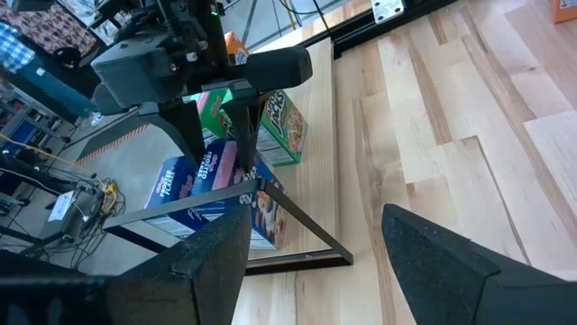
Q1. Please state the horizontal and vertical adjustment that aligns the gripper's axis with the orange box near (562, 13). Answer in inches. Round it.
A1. right: 12 in, then up: 4 in

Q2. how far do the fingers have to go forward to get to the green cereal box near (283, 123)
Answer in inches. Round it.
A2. roughly 11 in

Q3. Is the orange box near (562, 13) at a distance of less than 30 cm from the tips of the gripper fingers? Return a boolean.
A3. false

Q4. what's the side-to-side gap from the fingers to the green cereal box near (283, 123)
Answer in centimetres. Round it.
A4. left: 2 cm

